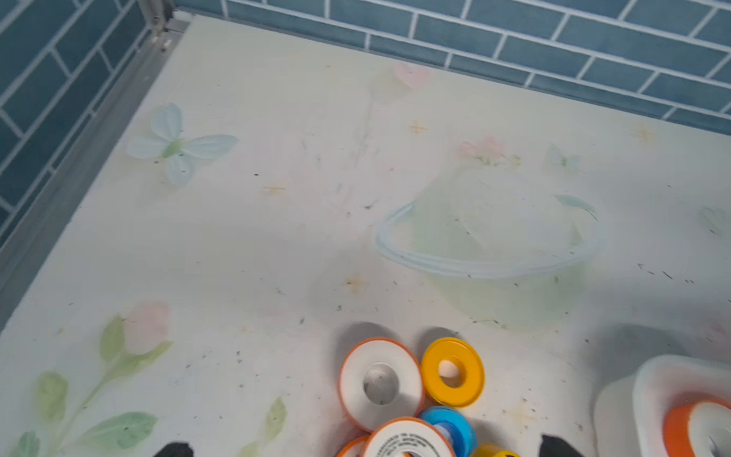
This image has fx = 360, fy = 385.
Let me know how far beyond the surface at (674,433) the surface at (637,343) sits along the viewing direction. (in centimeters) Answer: 6.0 centimeters
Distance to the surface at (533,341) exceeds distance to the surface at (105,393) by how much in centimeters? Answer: 6.5 centimeters
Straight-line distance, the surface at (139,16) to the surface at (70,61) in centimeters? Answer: 14.9 centimeters
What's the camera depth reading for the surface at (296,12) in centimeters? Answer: 53.5 centimeters
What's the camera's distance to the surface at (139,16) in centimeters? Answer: 53.8 centimeters
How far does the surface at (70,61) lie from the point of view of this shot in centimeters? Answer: 43.4 centimeters
